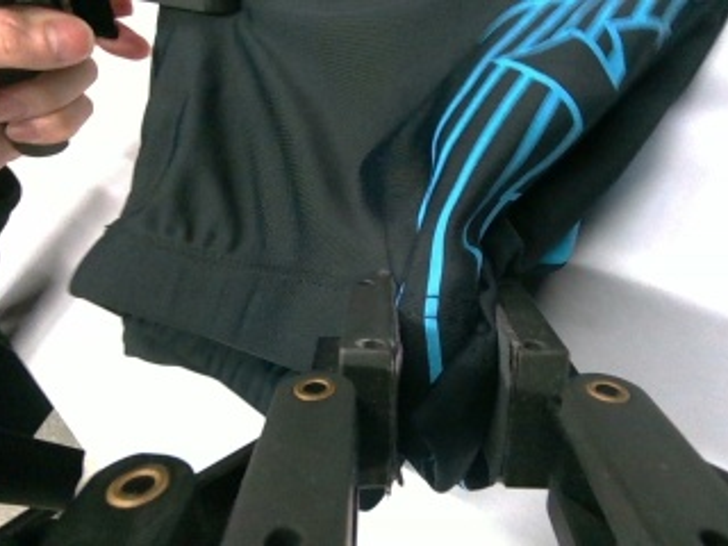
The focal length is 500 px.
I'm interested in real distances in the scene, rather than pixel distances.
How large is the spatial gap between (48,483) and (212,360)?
452 mm

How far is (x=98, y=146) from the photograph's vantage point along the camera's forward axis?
349 millimetres

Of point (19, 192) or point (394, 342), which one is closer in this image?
point (394, 342)

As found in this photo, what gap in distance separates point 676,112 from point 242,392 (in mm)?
168

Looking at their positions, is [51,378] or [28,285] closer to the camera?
[51,378]

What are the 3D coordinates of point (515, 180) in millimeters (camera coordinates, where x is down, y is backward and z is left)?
(-16, -83, -26)

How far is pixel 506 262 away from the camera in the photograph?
91 mm

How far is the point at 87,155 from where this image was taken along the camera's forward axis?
0.355 metres

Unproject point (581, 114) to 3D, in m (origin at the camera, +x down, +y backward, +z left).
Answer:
(-0.026, -0.080, -0.036)

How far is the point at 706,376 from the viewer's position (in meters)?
0.108

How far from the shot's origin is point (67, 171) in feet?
1.207

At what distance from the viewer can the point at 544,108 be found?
0.079m

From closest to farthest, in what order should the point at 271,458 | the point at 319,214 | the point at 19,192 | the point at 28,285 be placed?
1. the point at 271,458
2. the point at 319,214
3. the point at 19,192
4. the point at 28,285

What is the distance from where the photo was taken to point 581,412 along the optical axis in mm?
61

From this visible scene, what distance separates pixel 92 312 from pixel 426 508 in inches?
9.17

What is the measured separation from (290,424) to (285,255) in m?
0.111

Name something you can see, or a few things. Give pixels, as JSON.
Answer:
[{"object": "blue-striped fabric", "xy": [276, 146]}]

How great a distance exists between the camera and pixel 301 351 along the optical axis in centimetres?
15.3
